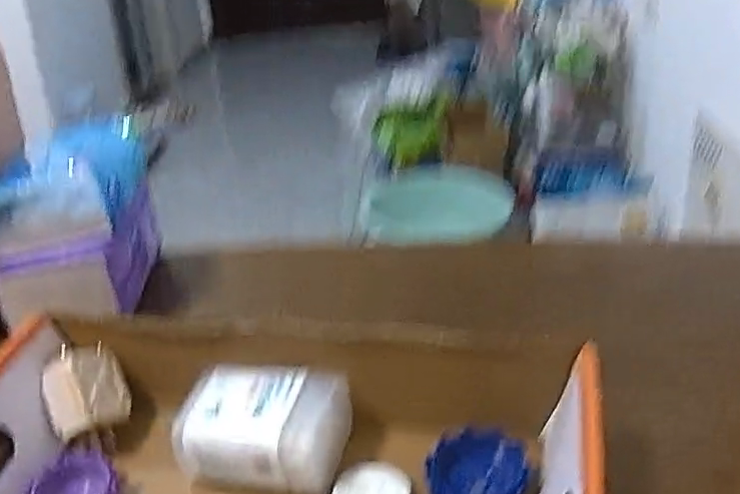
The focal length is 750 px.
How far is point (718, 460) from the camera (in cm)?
38.7
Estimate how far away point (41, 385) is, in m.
0.430
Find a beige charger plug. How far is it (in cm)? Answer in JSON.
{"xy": [86, 398], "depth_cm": 41.7}
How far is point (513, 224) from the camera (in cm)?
194.2
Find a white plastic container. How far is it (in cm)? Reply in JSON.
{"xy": [262, 426], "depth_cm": 38.1}
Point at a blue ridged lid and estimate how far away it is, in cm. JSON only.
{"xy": [482, 472], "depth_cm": 37.3}
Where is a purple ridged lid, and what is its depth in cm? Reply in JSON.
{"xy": [77, 491], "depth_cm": 38.6}
